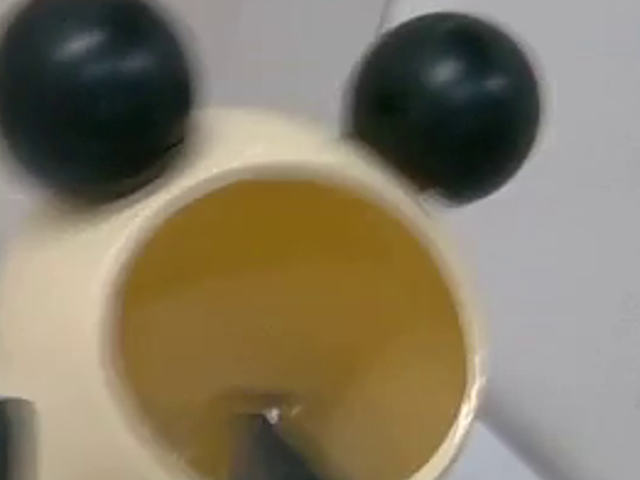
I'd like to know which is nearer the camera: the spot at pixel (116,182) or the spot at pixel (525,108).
the spot at pixel (116,182)
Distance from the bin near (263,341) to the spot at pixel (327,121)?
49.5 cm
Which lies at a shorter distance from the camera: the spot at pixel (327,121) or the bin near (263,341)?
the bin near (263,341)
